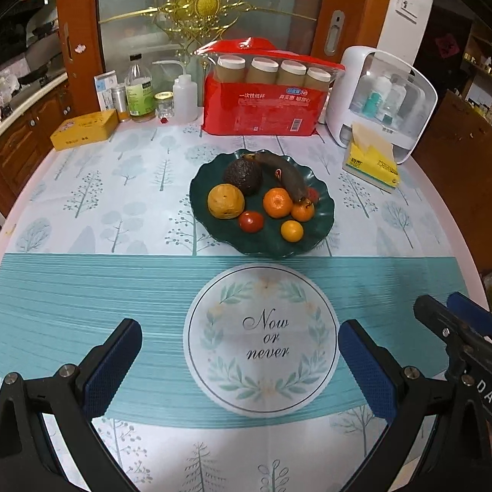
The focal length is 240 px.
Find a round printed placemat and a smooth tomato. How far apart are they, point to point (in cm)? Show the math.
Round printed placemat: pixel (260, 329), depth ~ 28.3 cm
Smooth tomato: pixel (250, 221), depth ~ 33.4 cm
Gap across the image ~ 14.2 cm
Depth gap = 33.4 - 28.3 = 5.1 cm
Total distance = sqrt(gap across the image**2 + depth gap**2) = sqrt(14.2**2 + 5.1**2) = 15.1 cm
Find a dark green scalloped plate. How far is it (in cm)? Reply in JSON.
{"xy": [267, 243], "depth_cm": 34.2}
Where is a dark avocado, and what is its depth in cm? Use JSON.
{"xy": [241, 172], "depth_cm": 34.4}
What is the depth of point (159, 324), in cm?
27.4
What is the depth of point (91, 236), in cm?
33.0
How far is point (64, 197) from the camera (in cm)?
37.0
